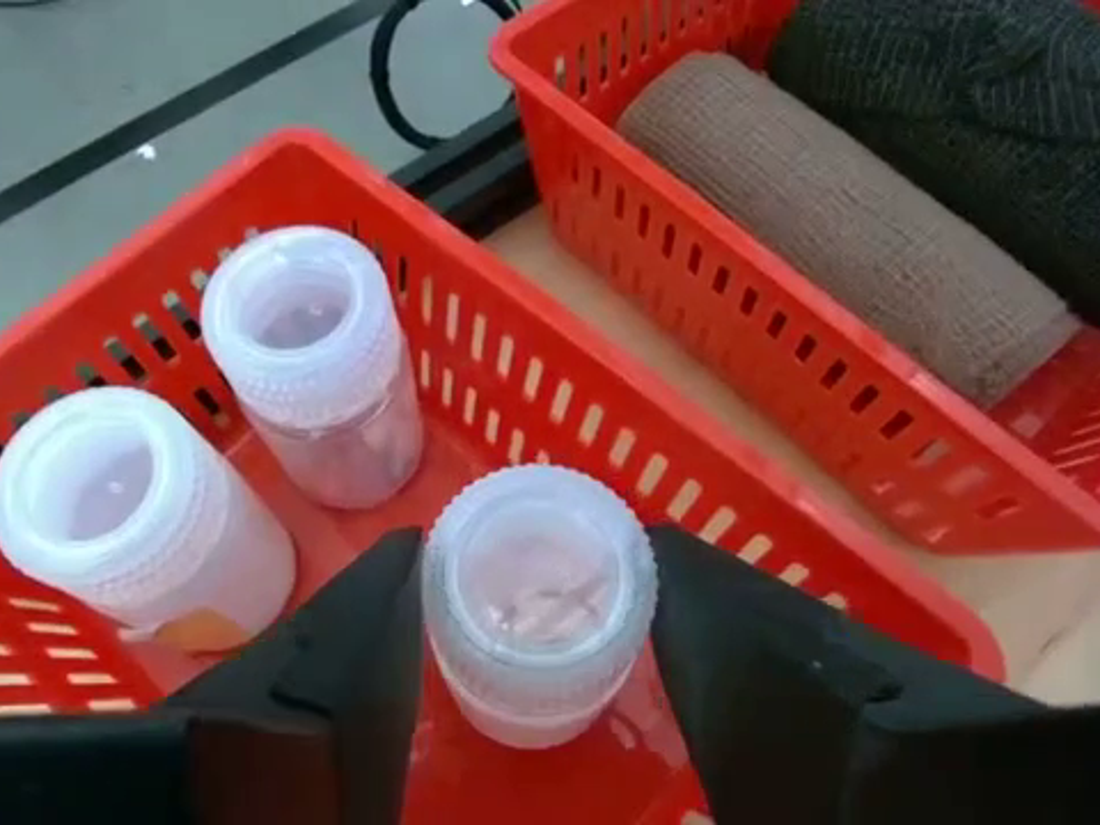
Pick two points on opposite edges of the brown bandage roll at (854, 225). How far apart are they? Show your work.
Actual span ~ 10.4 cm
Edges: (658, 77), (1038, 364)
Span in pixels = sqrt((1038 - 658)**2 + (364 - 77)**2) = 476 px
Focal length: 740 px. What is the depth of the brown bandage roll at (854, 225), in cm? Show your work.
Distance from the camera = focal length * actual span / span in pixels = 740 * 10.4 / 476 = 16.2 cm
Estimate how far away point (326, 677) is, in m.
0.063
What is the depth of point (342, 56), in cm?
139.4
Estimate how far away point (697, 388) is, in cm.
17.8
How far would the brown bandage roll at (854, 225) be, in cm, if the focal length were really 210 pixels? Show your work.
Distance from the camera = focal length * actual span / span in pixels = 210 * 10.4 / 476 = 4.6 cm
